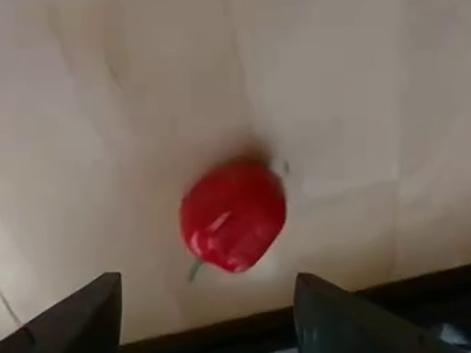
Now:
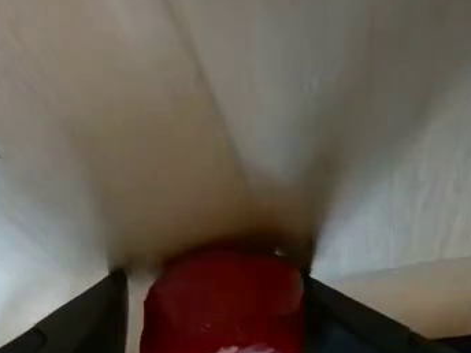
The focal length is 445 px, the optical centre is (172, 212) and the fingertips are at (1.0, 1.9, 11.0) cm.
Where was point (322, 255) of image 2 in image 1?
[293, 177]
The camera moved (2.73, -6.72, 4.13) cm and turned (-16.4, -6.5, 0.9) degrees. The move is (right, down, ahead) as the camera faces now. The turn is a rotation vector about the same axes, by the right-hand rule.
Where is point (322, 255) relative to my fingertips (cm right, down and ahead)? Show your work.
Same point in image 1: (293, 177)
Lens distortion: small
With the camera's turn undone = (293, 177) rotated by (16.4, 6.5, -0.9) degrees = (358, 35)
Disparity in y = 35 - 255 = -220 px
Pixels from centre = 35 - 212 = -177 px
Depth = (focal length * move down - pixels from centre * move ahead) / disparity = (445 * (-6.72) - (-177) * 4.13) / (-220) = (-2990.4 - (-731.01)) / (-220) = -2259.39 / (-220) = 10.3 cm
Right of the camera = (x - centre x) * depth / focal length = (322 - 172) * 10.3 / 445 = 3.5 cm
Down from the camera = (y - centre y) * depth / focal length = (255 - 212) * 10.3 / 445 = 1.0 cm
Offset = (right, down, depth) - fingertips = (3.5, 1.0, 10.3) - (1.0, 1.9, 11.0) = (2.5, -0.9, -0.7) cm
If I closed now, would that point be between the fingertips? maybe
